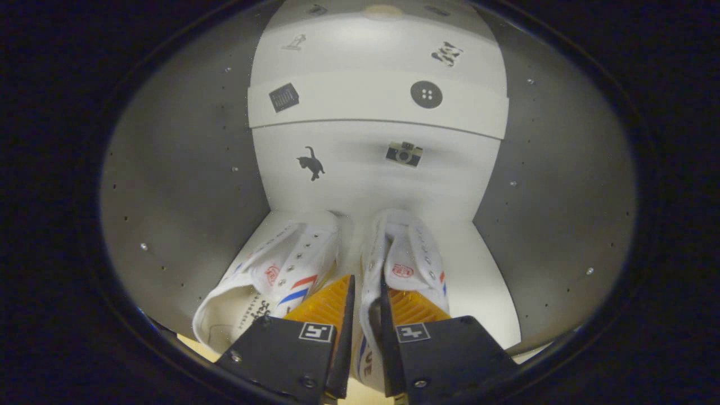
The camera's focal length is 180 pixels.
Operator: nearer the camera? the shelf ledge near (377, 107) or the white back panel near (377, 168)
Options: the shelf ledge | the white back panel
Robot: the shelf ledge
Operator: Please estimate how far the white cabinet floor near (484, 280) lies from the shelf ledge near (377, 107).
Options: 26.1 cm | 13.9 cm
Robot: 26.1 cm
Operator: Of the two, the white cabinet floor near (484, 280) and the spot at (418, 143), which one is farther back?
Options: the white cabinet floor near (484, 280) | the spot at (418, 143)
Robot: the spot at (418, 143)
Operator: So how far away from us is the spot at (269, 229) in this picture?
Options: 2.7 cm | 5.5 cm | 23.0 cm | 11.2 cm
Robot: 23.0 cm
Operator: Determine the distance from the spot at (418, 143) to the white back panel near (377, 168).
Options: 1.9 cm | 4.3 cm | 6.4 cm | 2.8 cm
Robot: 6.4 cm
